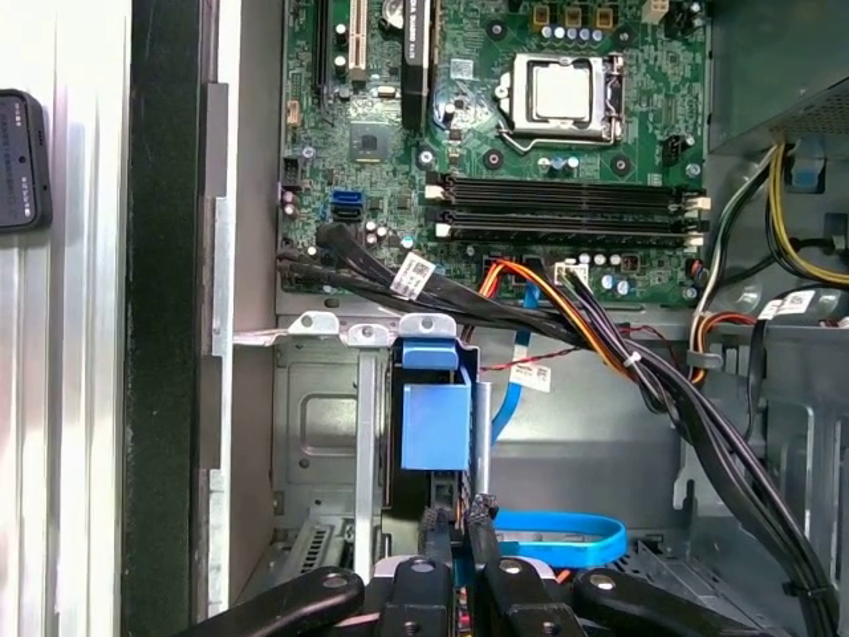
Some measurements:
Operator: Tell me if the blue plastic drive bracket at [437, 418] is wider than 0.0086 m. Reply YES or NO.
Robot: YES
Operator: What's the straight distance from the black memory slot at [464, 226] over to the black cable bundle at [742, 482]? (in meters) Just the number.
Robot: 0.170
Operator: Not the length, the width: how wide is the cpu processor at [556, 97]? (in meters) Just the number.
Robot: 0.048
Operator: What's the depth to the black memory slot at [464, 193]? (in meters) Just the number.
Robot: 0.288
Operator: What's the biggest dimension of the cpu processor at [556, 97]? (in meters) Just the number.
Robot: 0.073
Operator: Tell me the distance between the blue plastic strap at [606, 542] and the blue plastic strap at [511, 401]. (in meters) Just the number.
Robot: 0.090
